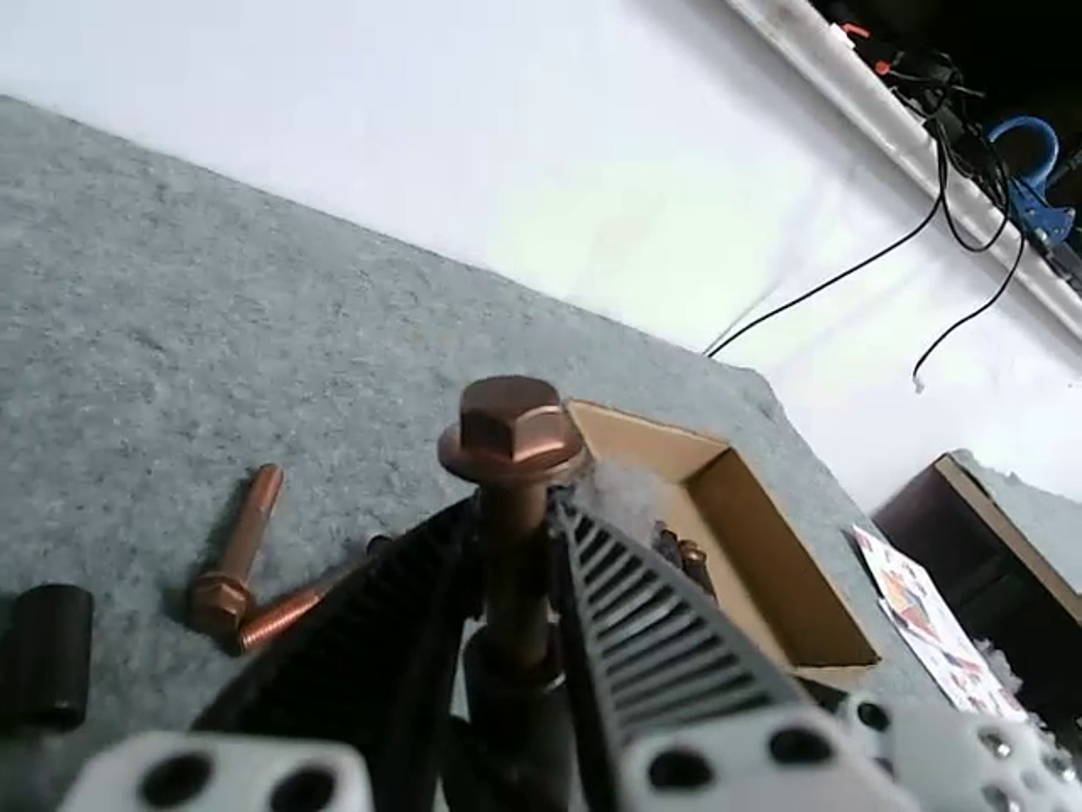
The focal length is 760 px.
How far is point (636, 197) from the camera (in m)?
0.603
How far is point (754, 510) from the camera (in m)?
0.472
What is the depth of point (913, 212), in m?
0.763
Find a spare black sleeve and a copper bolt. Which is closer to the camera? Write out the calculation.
Spare black sleeve: pixel (43, 652), depth: about 18.6 cm
Copper bolt: pixel (513, 432), depth: about 11.5 cm
Compare the depths: 11.5 < 18.6
Closer to the camera: copper bolt
